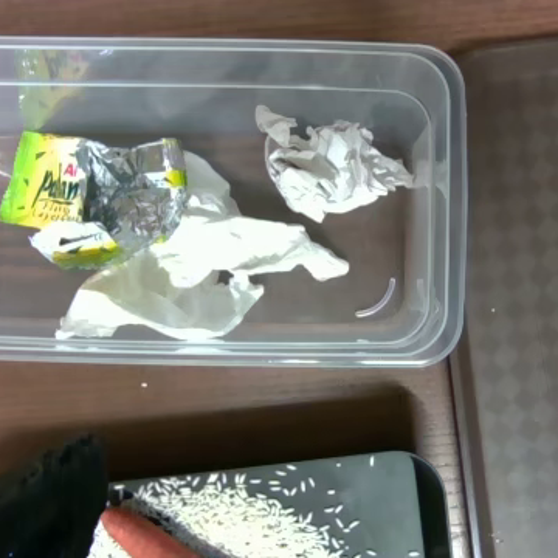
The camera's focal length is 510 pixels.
Is the carrot near (124,526) leftward or rightward of the gripper?
left
I'm the arm. In my wrist camera, how far is the carrot near (124,526) above or below where I'm pointing (millimetres)? Digits only. Positive means up.
-176
Tool tip moves 300 mm along its heading. Still short of the carrot near (124,526) afterwards? Write 1 for yes and 0 for no.
0
